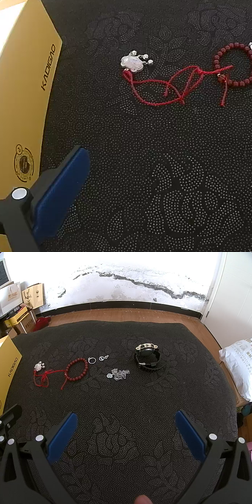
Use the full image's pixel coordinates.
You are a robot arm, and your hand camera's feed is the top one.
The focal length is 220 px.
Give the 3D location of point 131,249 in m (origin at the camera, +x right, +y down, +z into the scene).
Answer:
(-0.002, 0.124, 0.200)

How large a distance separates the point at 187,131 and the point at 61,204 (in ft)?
0.565

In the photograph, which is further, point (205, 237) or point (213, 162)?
point (213, 162)

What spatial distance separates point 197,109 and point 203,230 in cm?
13.1

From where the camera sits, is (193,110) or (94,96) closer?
(193,110)

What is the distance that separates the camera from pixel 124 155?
0.786 feet

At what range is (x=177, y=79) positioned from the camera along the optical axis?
0.259 metres

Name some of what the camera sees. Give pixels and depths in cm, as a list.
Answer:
- black mat [195, 228]: 19.4 cm

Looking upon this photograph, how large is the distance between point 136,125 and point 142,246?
0.131 metres

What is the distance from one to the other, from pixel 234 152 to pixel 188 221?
86 millimetres

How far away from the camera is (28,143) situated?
23.6 centimetres

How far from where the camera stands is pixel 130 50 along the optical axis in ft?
0.966

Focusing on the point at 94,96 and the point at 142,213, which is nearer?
the point at 142,213

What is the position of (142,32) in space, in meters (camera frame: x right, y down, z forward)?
(0.022, -0.135, 0.302)

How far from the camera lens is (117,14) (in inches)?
12.97

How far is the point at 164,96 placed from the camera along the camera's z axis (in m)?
0.255

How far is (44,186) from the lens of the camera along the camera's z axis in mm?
87

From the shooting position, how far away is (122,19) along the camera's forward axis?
0.321 meters
